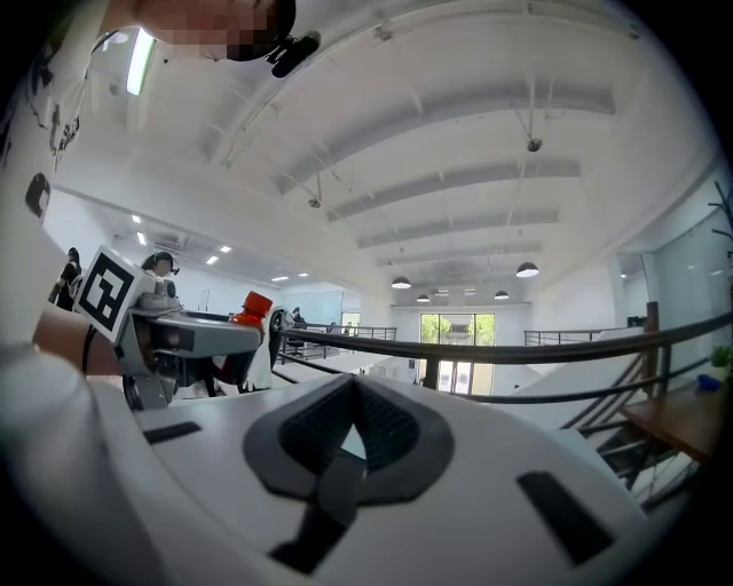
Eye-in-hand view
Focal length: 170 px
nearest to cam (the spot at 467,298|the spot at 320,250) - the spot at 320,250
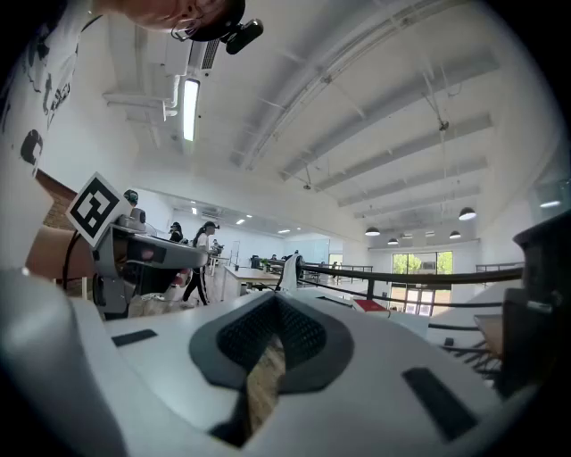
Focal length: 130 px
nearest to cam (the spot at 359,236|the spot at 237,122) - the spot at 237,122
